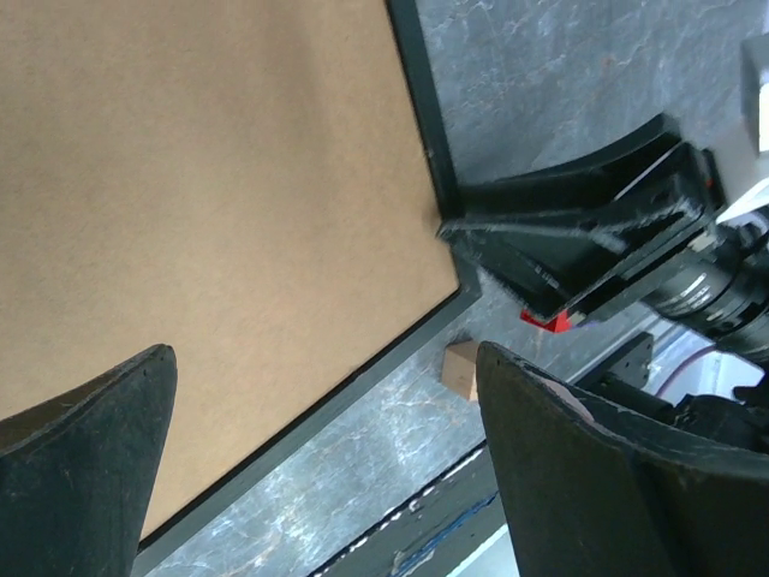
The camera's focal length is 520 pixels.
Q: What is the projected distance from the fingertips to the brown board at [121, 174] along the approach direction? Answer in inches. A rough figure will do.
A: The brown board at [121, 174]: 4 in.
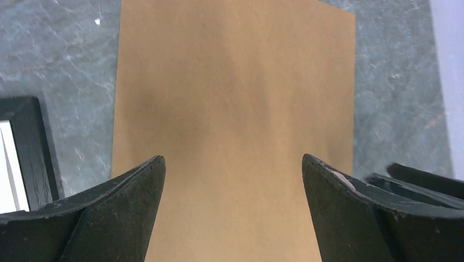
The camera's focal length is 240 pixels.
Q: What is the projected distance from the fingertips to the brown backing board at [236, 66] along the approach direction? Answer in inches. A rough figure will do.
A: The brown backing board at [236, 66]: 6 in.
